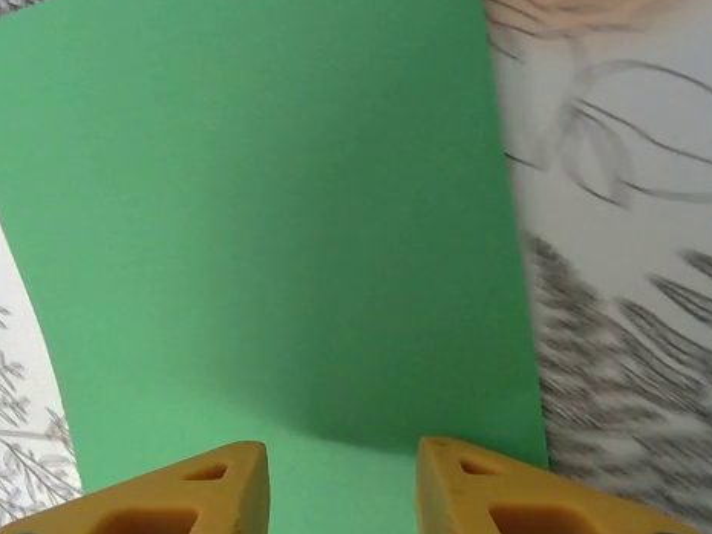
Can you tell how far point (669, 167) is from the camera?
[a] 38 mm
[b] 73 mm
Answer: b
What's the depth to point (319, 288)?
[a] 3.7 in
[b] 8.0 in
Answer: a
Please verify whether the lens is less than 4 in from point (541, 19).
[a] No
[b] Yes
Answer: b
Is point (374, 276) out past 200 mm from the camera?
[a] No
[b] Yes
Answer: a
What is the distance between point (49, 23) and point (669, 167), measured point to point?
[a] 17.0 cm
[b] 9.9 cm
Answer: b
